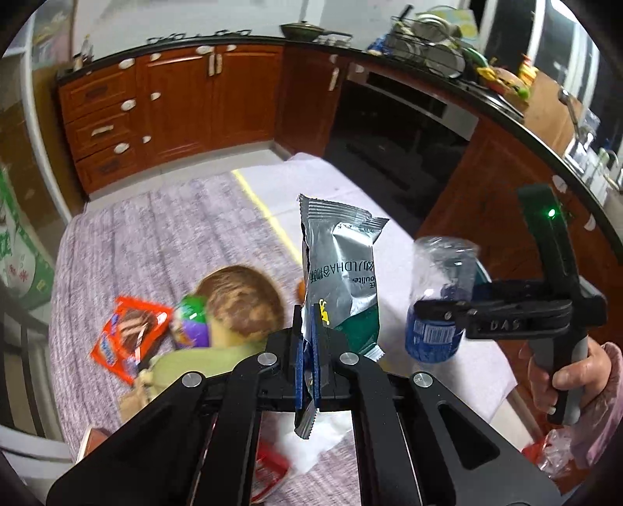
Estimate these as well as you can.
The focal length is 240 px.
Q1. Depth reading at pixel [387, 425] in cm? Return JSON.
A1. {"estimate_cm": 4.6}

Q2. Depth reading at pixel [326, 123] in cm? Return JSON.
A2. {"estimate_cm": 103.8}

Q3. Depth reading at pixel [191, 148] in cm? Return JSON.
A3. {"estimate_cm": 119.2}

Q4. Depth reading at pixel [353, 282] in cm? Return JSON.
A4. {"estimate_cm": 13.5}

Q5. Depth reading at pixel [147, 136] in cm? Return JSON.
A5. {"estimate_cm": 95.5}

